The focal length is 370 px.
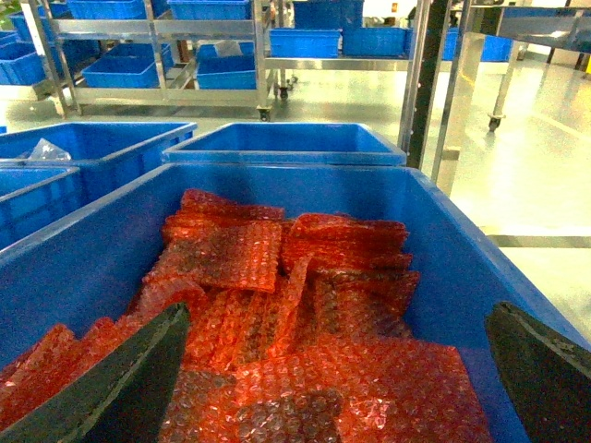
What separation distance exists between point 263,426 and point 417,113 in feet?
2.25

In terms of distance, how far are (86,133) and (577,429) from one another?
3.660ft

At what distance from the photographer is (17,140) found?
2.591 ft

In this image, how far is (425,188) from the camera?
1.381 ft

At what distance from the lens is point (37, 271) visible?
10.45 inches

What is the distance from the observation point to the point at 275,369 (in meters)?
0.26

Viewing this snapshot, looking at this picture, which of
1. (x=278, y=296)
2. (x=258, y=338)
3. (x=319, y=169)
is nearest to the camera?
(x=258, y=338)

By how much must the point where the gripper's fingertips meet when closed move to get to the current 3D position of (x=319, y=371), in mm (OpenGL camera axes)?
(3, -73, -148)

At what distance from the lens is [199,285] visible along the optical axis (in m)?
0.36

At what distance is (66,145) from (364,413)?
3.251 feet

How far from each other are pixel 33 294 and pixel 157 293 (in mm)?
101

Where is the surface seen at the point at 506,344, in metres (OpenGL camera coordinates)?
(0.052, -0.029, -0.093)

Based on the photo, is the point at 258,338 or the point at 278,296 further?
the point at 278,296

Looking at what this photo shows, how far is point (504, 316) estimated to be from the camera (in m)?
0.09

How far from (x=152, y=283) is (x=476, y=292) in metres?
0.30

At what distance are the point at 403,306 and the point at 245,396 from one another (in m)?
0.24

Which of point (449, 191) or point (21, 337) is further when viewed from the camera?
point (449, 191)

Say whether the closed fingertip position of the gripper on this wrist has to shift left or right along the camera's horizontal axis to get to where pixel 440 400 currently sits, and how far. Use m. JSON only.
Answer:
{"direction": "right", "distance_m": 0.078}

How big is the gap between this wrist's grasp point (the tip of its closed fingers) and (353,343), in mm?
182

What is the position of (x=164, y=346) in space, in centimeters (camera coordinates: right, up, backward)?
(-3.1, -2.7, -8.4)

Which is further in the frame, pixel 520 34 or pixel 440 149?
pixel 440 149

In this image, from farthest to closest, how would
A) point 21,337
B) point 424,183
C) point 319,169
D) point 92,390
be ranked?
point 319,169, point 424,183, point 21,337, point 92,390

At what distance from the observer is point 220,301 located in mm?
334

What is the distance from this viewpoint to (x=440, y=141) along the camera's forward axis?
76.8 cm

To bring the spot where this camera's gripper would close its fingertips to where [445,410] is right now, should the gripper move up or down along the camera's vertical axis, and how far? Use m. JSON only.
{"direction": "down", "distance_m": 0.087}

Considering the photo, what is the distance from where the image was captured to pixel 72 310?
29.8 centimetres

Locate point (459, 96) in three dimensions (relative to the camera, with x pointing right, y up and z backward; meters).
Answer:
(0.304, 0.256, -0.709)
